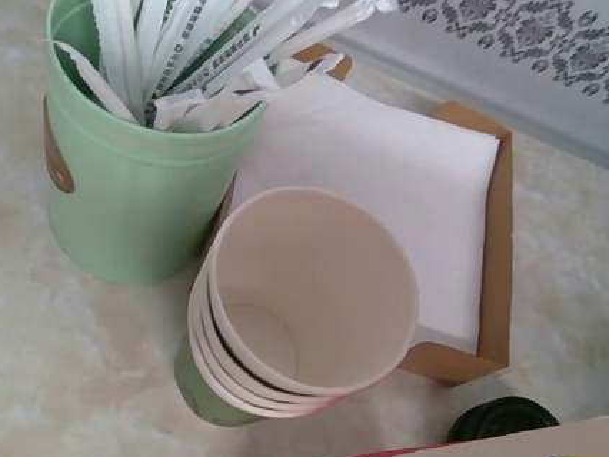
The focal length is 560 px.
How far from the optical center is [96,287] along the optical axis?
0.345 m

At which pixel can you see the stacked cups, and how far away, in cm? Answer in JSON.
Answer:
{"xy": [302, 300], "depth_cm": 30.0}

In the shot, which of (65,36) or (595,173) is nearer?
(65,36)

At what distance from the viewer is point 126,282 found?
0.350 metres

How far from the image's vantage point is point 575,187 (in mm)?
568

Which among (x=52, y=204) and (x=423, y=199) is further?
(x=423, y=199)

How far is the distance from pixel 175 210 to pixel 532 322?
1.052ft

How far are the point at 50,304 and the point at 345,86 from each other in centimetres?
28.0

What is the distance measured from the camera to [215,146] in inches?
9.75

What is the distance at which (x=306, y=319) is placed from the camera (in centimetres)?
30.6

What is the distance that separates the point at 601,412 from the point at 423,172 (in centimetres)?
23.6

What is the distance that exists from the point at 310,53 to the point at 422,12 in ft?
0.482

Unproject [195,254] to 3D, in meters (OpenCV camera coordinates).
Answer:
(-0.072, 0.017, 0.365)

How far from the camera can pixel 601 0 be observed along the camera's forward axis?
507mm

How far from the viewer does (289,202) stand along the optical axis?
0.243 m

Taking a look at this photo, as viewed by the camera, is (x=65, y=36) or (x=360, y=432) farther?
(x=360, y=432)

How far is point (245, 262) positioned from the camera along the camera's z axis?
272mm

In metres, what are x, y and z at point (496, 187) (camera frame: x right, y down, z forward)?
(0.151, -0.031, 0.463)
